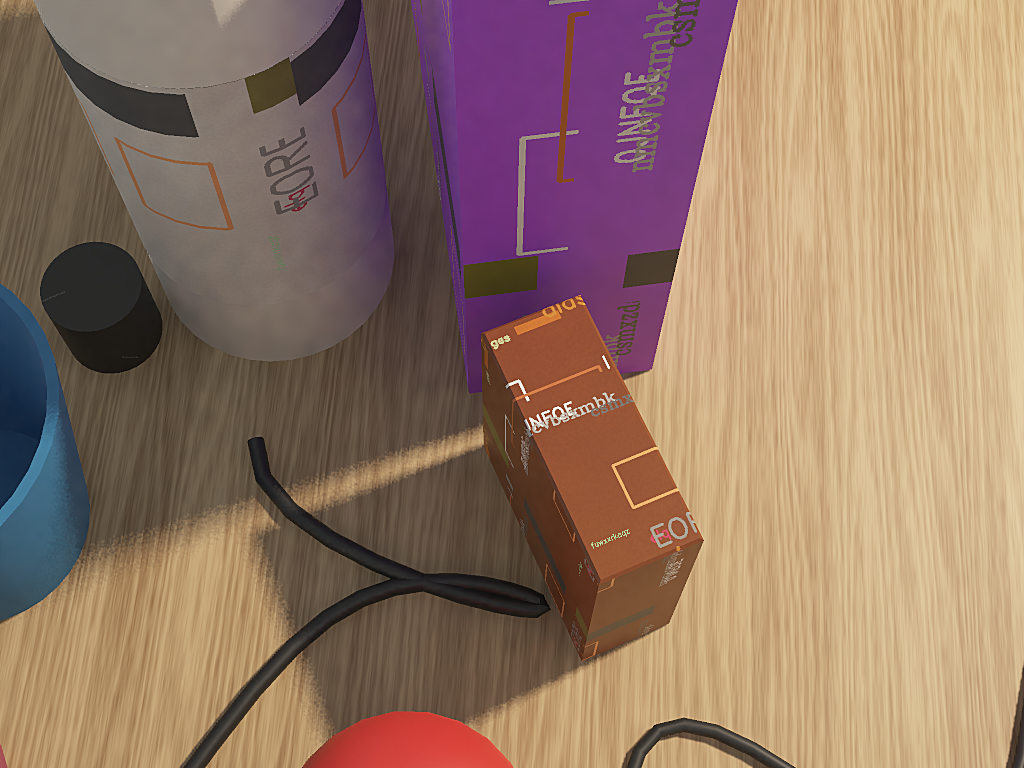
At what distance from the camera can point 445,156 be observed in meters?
0.414

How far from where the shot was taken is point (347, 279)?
449 mm

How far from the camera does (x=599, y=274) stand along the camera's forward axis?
16.11 inches

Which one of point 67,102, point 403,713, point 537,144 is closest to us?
point 537,144

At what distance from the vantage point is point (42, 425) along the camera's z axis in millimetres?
447

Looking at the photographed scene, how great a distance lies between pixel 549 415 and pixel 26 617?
0.176 meters

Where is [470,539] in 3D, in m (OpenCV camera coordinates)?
(-0.013, 0.047, 0.454)

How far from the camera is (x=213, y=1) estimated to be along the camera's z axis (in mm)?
313

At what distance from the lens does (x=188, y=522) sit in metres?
0.455

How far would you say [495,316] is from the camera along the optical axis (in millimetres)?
424

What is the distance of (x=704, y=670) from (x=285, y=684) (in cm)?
12.2

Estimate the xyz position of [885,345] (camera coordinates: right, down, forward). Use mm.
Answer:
(119, -12, 480)

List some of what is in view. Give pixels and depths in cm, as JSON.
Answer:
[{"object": "cap", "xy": [101, 307], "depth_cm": 44.9}]

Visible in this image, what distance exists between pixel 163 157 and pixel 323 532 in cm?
13.2

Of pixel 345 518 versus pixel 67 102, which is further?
pixel 67 102

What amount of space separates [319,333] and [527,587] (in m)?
0.102

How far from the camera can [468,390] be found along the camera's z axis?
473 mm

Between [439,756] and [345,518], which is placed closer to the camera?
[439,756]
